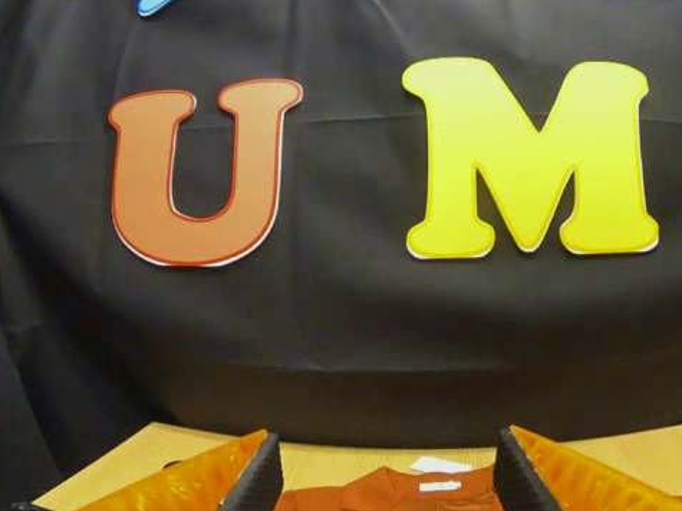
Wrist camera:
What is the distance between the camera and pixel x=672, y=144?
50.5 cm
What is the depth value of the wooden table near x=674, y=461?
47.1 cm
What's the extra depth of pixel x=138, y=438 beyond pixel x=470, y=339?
11.5 cm
